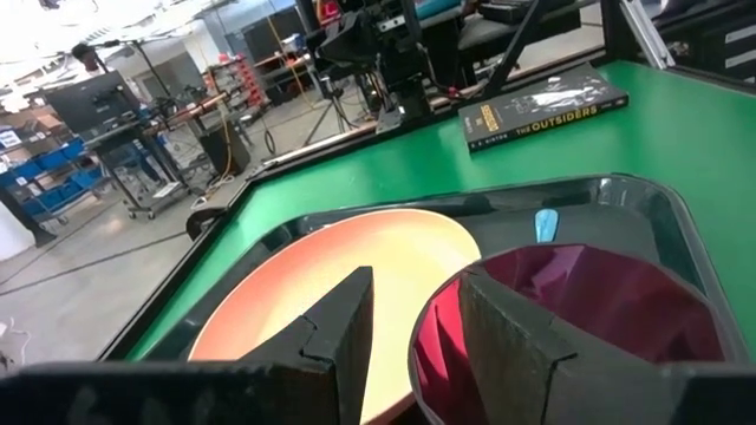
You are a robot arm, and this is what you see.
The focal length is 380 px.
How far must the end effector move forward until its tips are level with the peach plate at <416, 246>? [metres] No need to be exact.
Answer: Along where the gripper points, the separation between its tips and the peach plate at <416, 246> is 0.24 metres.
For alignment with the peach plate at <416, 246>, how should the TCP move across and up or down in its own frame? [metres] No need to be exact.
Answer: The in-plane displacement from the gripper axis to the peach plate at <416, 246> amounts to 0.02 metres right and 0.10 metres down.
